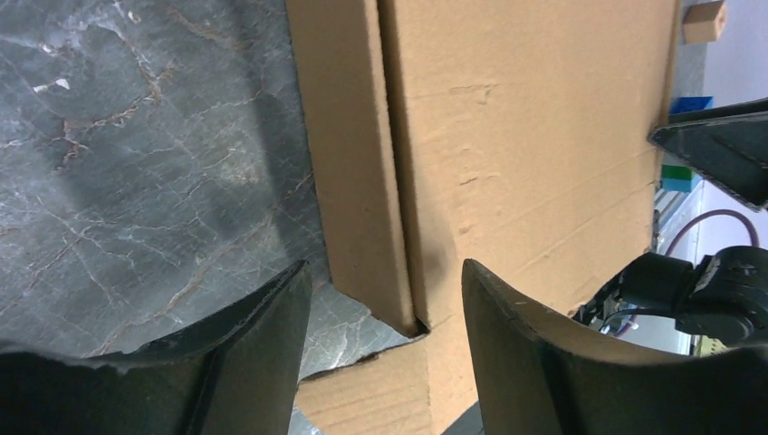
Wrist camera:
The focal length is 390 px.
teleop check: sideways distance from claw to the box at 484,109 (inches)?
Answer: Roughly 1.6 inches right.
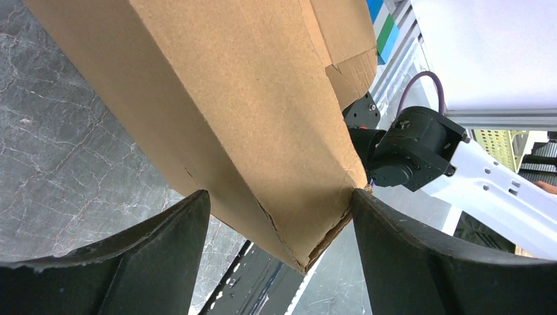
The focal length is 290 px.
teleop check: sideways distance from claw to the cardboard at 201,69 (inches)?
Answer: Roughly 1.0 inches left.
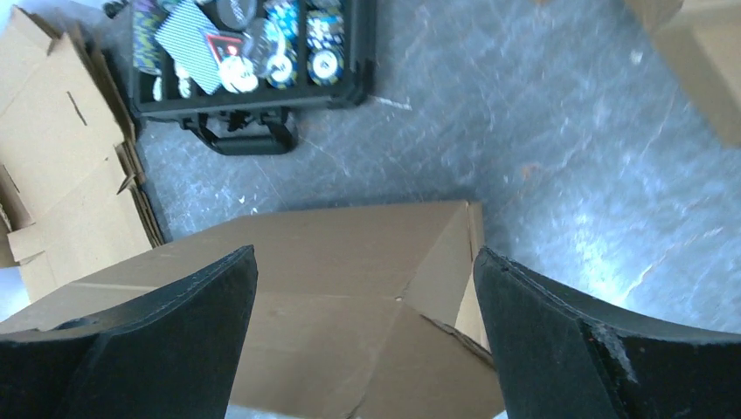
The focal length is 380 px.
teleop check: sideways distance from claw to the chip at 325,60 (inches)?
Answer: Roughly 1.6 inches left.
